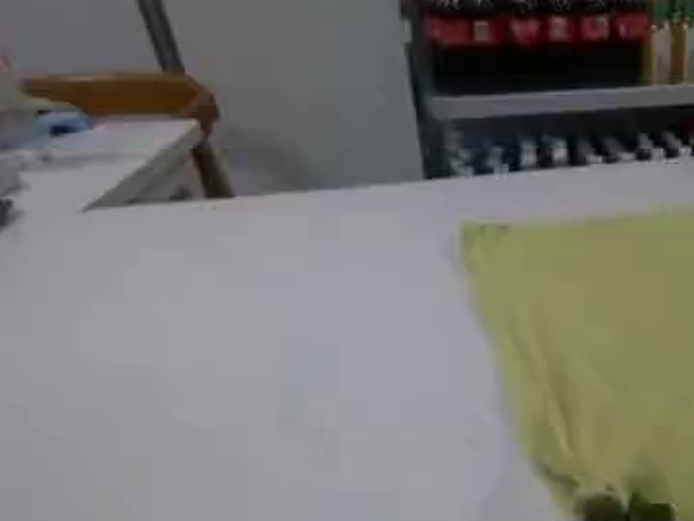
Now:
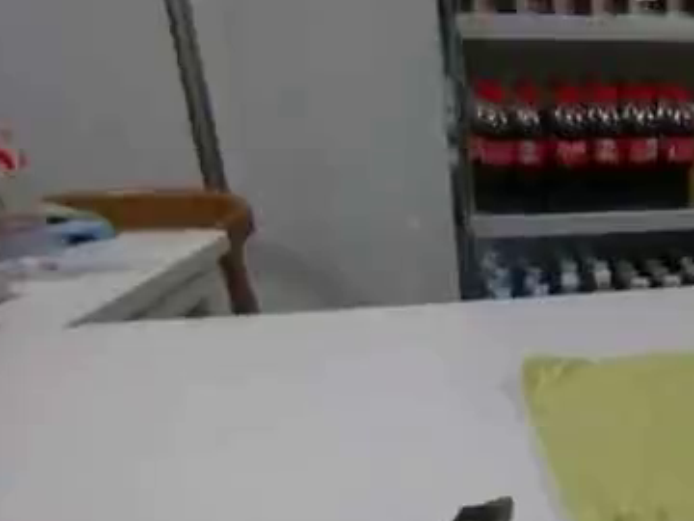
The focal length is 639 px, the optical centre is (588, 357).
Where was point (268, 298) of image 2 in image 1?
[240, 183]
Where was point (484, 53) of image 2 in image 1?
out of view
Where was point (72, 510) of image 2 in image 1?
[136, 340]
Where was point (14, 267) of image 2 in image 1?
[13, 158]
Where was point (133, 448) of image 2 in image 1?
[168, 301]
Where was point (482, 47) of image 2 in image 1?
out of view
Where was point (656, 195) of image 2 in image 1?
[609, 73]
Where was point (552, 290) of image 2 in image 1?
[511, 168]
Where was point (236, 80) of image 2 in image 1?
out of view
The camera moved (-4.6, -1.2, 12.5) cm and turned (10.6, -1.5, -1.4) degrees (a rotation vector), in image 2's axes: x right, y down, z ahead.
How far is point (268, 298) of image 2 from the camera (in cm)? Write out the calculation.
In image 1: (240, 183)
Lens distortion: small
With the camera's turn undone = (240, 183) rotated by (-10.6, 1.5, 1.4) degrees = (275, 299)
Disparity in x = 275 - 268 = 7 px, too small to triangulate
Depth ~ 177.5 cm
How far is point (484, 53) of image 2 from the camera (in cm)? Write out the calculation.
In image 1: out of view, so can't triangulate
Depth ~ 142.6 cm
